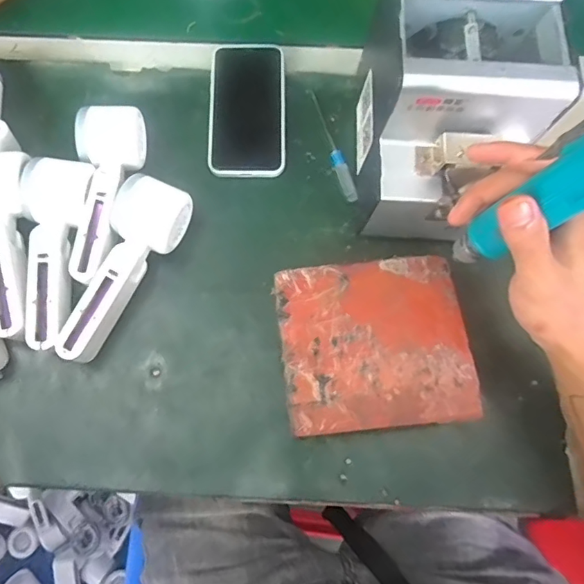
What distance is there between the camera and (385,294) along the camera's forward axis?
40.9 centimetres

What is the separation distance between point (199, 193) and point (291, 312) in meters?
0.154

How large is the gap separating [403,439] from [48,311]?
0.308m

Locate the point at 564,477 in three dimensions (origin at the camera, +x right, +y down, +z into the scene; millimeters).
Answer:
(214, 146, 424)

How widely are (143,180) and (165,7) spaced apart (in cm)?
92.1

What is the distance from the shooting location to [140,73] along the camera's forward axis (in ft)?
1.599

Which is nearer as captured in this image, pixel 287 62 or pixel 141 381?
pixel 141 381

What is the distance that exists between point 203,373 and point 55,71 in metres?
0.346

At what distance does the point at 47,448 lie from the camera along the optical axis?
0.389 metres

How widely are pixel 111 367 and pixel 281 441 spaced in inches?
6.16

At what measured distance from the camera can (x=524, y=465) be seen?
0.424 m

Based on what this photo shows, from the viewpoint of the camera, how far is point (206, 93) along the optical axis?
1.588 ft

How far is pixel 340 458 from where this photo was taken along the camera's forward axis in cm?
41.0

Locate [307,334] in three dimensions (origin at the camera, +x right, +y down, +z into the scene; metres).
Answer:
(0.011, 0.033, 0.394)

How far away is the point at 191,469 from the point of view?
1.308 feet

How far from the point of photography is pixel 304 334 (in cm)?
39.3

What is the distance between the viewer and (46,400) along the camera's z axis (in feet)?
1.320

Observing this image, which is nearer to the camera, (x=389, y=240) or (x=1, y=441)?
(x=1, y=441)

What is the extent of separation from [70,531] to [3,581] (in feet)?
0.502

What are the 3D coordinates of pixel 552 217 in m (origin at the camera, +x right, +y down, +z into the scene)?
(0.151, -0.044, 0.303)

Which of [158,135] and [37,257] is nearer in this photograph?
[37,257]
